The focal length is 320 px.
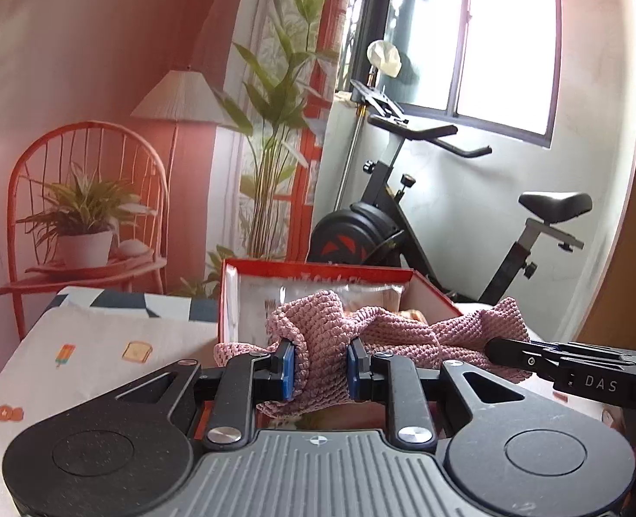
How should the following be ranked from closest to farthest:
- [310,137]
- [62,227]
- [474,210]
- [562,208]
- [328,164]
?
1. [62,227]
2. [562,208]
3. [310,137]
4. [474,210]
5. [328,164]

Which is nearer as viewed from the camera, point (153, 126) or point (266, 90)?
point (153, 126)

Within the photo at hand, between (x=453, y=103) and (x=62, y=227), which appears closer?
(x=62, y=227)

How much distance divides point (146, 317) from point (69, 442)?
17.84 inches

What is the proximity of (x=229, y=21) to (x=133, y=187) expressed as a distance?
1.435 ft

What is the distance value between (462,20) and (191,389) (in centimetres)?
162.0

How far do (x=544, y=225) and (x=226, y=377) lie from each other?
90.6cm

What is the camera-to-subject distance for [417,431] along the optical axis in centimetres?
6.0

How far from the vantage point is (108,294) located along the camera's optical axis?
47.8cm

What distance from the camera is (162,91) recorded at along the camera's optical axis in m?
0.56

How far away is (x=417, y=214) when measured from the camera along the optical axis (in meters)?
1.28

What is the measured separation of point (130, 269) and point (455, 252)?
108.4cm

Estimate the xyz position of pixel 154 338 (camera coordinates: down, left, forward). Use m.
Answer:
(0.111, 0.229, 0.402)

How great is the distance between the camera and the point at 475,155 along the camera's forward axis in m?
1.00

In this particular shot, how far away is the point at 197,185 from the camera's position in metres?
0.71

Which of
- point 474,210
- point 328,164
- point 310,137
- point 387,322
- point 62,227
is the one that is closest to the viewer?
point 387,322

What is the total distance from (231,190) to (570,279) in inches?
43.97

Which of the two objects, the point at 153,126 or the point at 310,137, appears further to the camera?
the point at 310,137

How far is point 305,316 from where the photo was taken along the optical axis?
5.59 inches

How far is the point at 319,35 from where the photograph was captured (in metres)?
0.75

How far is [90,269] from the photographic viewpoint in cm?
58.3

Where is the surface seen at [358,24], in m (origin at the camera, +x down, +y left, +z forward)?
(-1.192, -0.204, 1.319)

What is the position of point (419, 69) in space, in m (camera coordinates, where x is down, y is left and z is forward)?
(-0.897, -0.478, 1.296)
